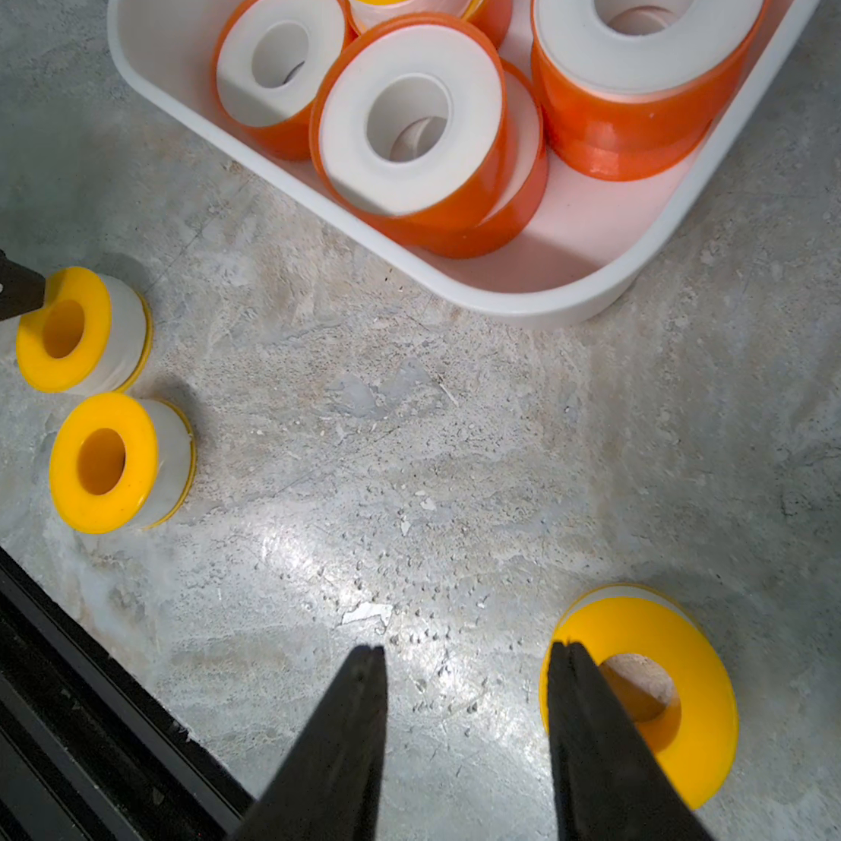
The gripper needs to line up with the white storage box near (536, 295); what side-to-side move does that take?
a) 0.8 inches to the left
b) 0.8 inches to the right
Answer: b
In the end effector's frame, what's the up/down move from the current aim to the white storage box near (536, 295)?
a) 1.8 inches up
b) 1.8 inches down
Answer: a
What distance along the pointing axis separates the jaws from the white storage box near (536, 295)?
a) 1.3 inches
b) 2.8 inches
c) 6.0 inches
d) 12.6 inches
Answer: b
